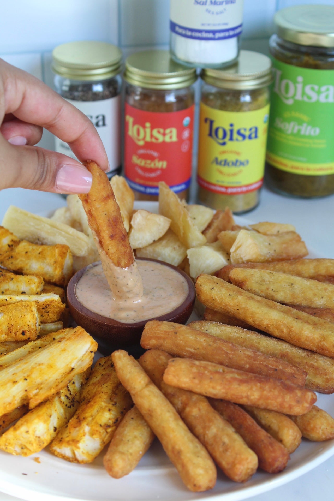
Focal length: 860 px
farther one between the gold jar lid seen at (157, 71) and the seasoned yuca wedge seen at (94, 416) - The gold jar lid
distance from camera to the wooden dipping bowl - 47.9 centimeters
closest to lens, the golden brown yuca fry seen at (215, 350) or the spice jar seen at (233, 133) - The golden brown yuca fry
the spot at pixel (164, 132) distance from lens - 62.2 centimeters
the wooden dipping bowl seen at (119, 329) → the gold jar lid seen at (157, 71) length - 21.2 centimeters
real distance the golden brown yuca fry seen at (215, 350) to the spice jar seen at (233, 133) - 22.6 centimeters
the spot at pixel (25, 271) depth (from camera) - 51.9 centimeters
